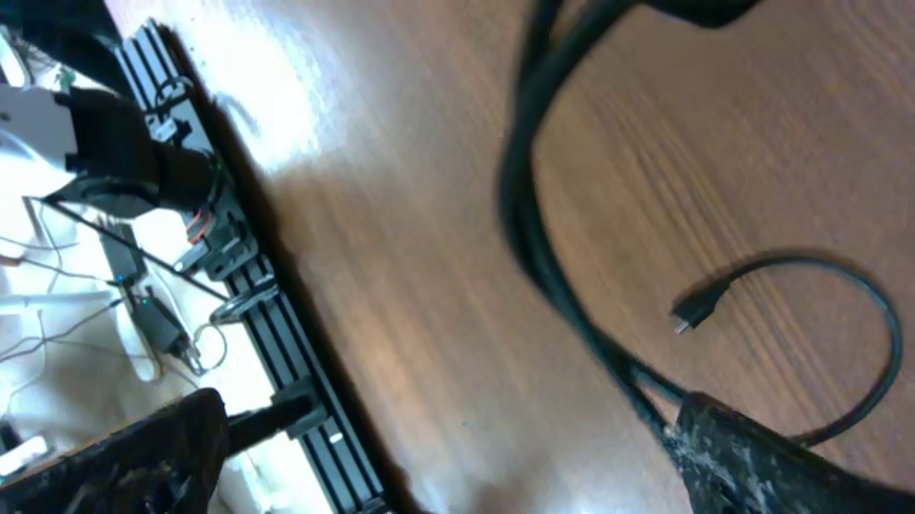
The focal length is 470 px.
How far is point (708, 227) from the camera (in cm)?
35.4
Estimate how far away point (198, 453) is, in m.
0.085
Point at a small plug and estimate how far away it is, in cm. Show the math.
Position in the image: (694, 307)
Edges: (675, 319), (724, 292)
Size in pixels = √((724 - 675)² + (319 - 292)²) = 56 px
Physical size ≈ 4.1 cm
Depth = focal length × physical size / size in pixels = 470 × 4.1 / 56 = 34.4 cm
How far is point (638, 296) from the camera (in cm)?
36.8
